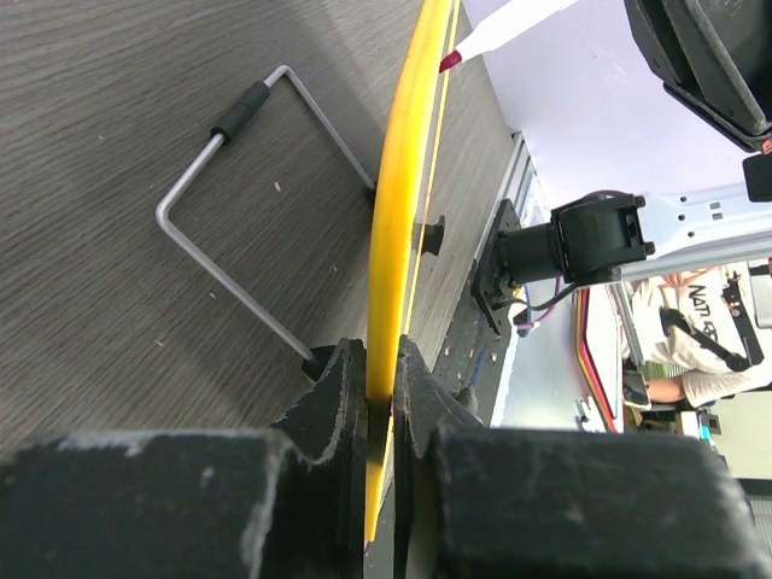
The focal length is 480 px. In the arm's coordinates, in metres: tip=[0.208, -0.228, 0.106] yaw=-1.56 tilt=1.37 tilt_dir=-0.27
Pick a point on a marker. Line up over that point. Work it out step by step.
Marker: at (515, 17)
Where the gripper would land: (194, 380)
Error right in the image ≈ -0.021 m (measured in the arm's xy plane; from this camera angle, the point appears right of the landing spot)
Error up in the image ≈ 0.078 m
Image right, in the arm's axes = (cos(yaw), sin(yaw)) = (cos(-1.56), sin(-1.56)) = (0.011, -1.000)
Image up, in the arm's axes = (-sin(yaw), cos(yaw)) = (1.000, 0.011)
Move = error right × image right + error up × image up = -0.021 × (0.011, -1.000) + 0.078 × (1.000, 0.011) = (0.078, 0.022) m
Goal = tip + move = (0.208, -0.228) + (0.078, 0.022) = (0.286, -0.206) m
Length of the move = √(0.078² + 0.022²) = 0.081 m
Already lined up (within 0.02 m)? 0.081 ≥ 0.02, so no
